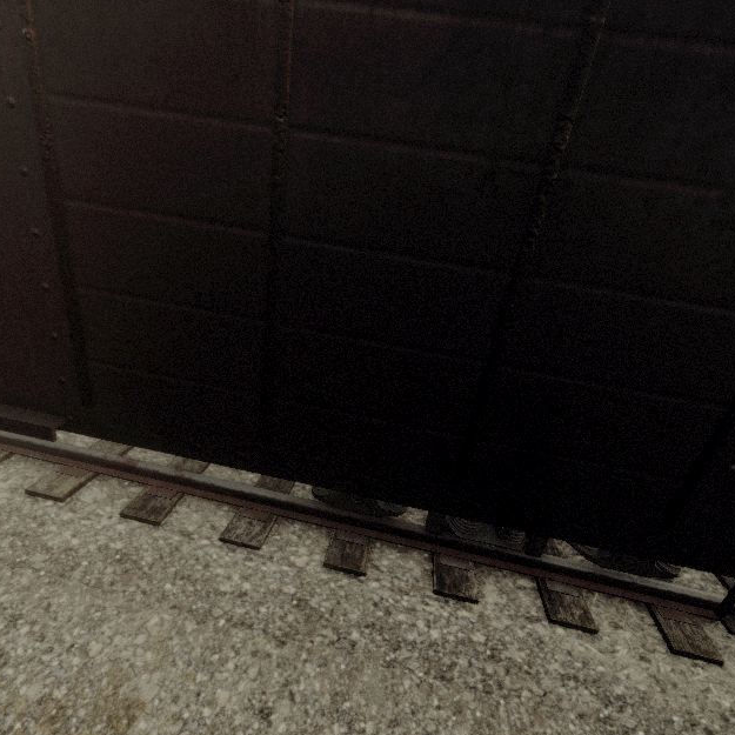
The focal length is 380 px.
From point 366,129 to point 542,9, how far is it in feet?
2.82

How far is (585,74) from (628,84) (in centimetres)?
20

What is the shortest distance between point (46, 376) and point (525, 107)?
3398 mm

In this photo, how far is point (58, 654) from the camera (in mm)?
2607

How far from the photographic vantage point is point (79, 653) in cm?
263

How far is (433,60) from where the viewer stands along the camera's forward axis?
170 cm

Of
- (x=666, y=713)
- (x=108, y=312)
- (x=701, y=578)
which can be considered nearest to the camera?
(x=108, y=312)

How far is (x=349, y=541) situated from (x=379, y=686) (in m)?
1.11

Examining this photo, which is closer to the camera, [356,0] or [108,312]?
[356,0]

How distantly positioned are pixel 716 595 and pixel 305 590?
12.2 ft

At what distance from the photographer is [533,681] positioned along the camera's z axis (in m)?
2.86

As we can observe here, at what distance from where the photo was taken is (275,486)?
4141mm

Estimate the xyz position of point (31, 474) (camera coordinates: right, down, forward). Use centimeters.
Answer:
(-347, 110, 385)

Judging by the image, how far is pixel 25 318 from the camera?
2.51 meters

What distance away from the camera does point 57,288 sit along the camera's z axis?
7.86ft

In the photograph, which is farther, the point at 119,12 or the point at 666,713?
the point at 666,713

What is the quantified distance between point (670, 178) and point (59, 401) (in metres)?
3.95

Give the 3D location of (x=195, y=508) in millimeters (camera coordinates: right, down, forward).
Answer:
(-1728, 1417, 3764)

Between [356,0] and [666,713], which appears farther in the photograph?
[666,713]

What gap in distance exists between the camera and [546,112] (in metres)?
1.72

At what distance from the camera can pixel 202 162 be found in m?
2.00

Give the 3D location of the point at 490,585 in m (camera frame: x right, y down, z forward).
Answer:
(1.13, 2.00, 3.48)

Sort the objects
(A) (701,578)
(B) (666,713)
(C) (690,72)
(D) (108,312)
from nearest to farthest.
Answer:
(C) (690,72) → (D) (108,312) → (B) (666,713) → (A) (701,578)
